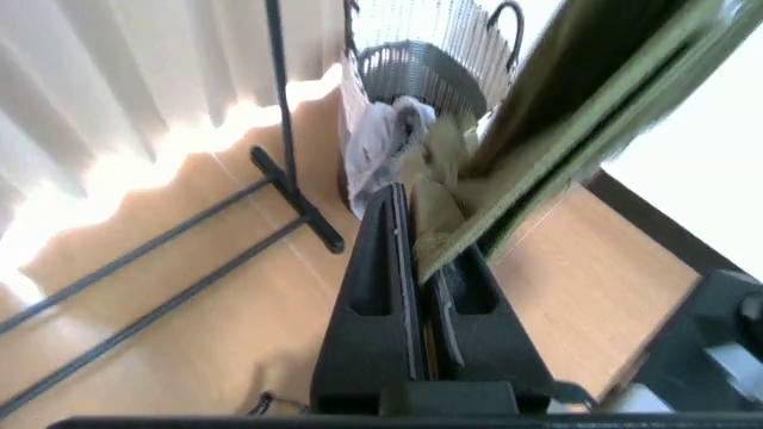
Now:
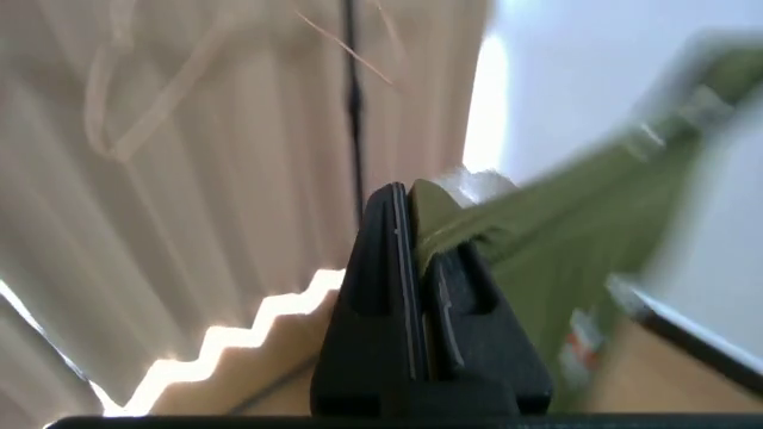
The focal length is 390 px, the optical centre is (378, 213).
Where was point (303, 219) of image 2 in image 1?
[205, 26]
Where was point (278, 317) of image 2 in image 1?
[189, 156]
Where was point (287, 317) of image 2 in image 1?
[200, 155]
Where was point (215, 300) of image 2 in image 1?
[96, 126]
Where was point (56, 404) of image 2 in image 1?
out of view
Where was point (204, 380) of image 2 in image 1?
[101, 224]
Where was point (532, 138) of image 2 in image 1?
out of view
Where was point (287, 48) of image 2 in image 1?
out of view
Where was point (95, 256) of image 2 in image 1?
out of view
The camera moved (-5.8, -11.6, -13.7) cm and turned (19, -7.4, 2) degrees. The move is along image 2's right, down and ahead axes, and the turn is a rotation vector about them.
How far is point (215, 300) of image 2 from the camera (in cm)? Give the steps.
Match in image 1: (96, 126)
Lens distortion: small
Without the rotation = (96, 126) rotated by (-19, 7.4, -2) degrees = (169, 267)
Parallax in x = 169 - 215 = -46 px
Pixels from centre = 169 - 378 = -209 px
Depth = (focal length × move right - pixels from centre × move ahead) / parallax = (390 × (-5.8) - (-209) × (-13.7)) / (-46) = (-2262 - 2863.3) / (-46) = -5125.3 / (-46) = 111.4 cm
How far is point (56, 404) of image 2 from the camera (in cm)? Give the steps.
Match in image 1: out of view, so can't triangulate
Estimated depth ≈ 94.4 cm
